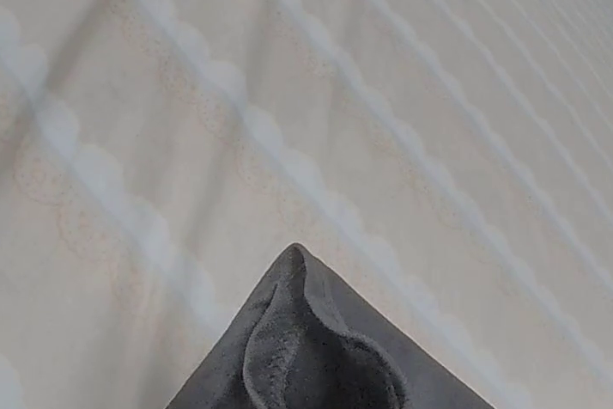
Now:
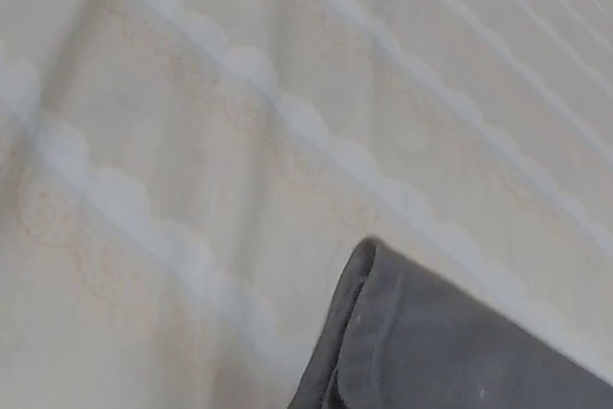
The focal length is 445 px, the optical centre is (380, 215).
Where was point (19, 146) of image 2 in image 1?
[22, 116]
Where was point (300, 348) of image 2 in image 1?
[230, 318]
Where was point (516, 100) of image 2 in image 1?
[459, 138]
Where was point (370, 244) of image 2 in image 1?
[296, 248]
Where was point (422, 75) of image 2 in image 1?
[376, 105]
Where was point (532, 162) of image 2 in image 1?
[464, 194]
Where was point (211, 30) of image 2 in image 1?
[197, 42]
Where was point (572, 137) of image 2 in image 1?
[507, 177]
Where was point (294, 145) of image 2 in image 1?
[251, 151]
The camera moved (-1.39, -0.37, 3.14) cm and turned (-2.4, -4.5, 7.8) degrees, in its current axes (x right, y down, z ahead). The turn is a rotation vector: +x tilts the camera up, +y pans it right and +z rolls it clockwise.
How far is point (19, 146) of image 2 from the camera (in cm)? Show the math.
In image 1: (22, 116)
Lens distortion: too large to triangulate
Depth by eye ~ 12.0 cm
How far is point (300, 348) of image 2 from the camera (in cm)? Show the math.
In image 1: (230, 318)
Lens distortion: small
Corrected for the turn = (230, 318) rotated by (2.4, 4.5, -7.8) degrees = (283, 313)
Shift in y = 313 - 348 = -35 px
Pixels from centre = 313 - 215 = 98 px
Depth = (focal length * move down - pixels from centre * move ahead) / shift = (445 * (-0.37) - 98 * 3.14) / (-35) = (-164.65 - 307.72) / (-35) = -472.37 / (-35) = 13.5 cm
